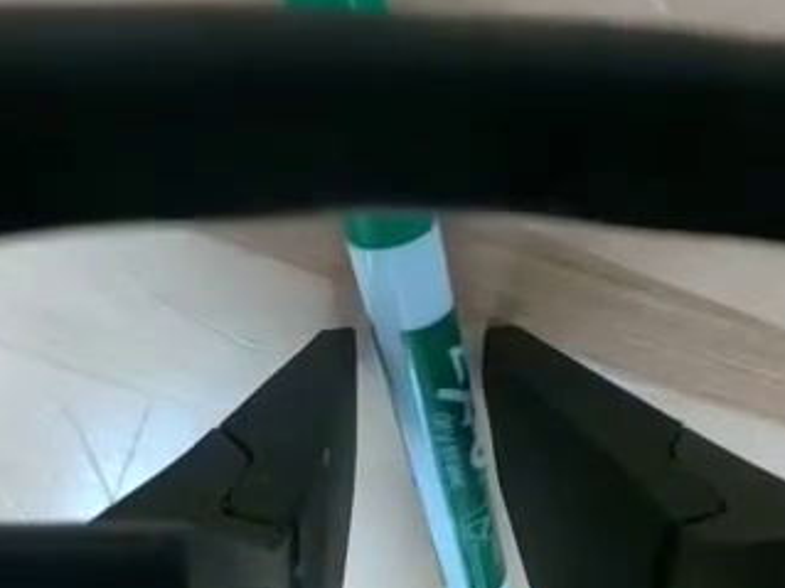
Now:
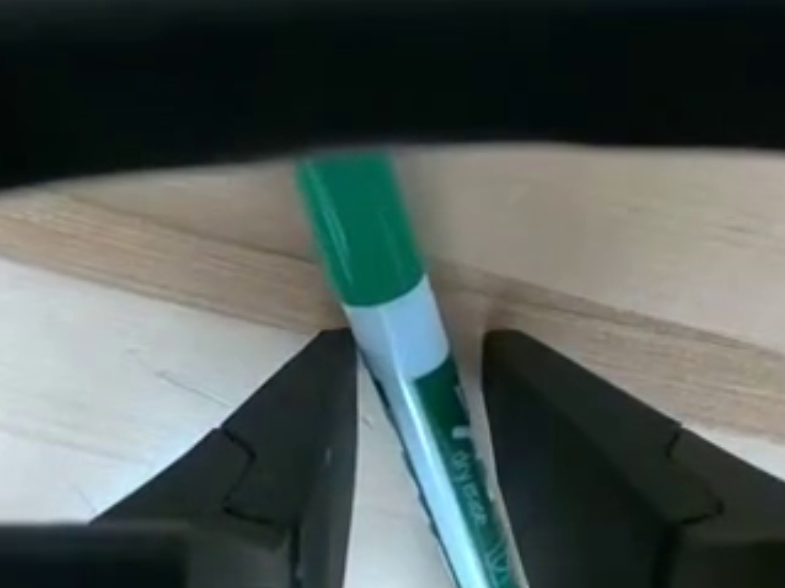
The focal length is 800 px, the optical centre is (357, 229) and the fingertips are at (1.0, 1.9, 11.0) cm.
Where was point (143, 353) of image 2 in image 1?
[145, 271]
